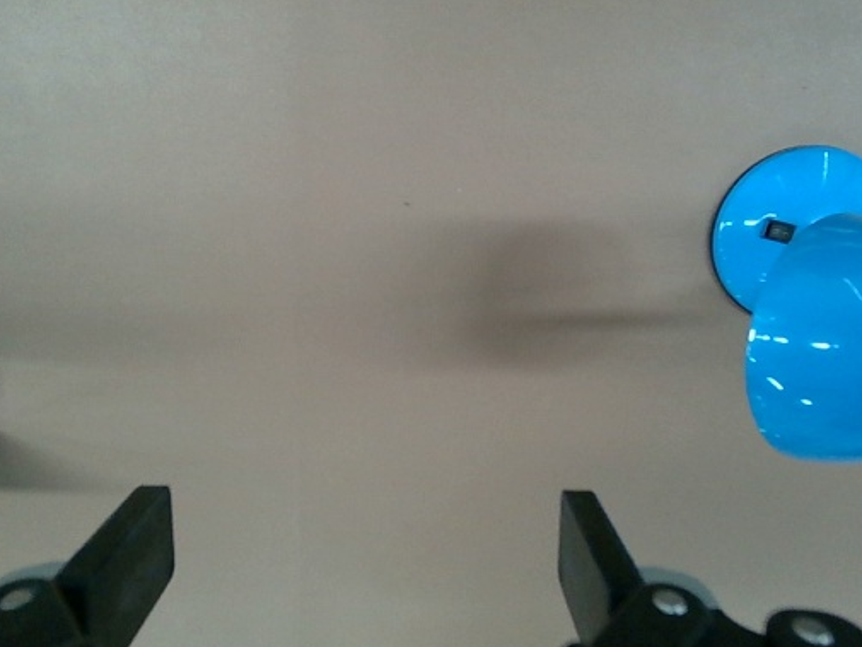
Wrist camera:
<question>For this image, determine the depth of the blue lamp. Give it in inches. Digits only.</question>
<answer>11.0</answer>
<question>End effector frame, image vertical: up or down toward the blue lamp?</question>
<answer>up</answer>
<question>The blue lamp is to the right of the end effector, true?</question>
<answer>yes</answer>
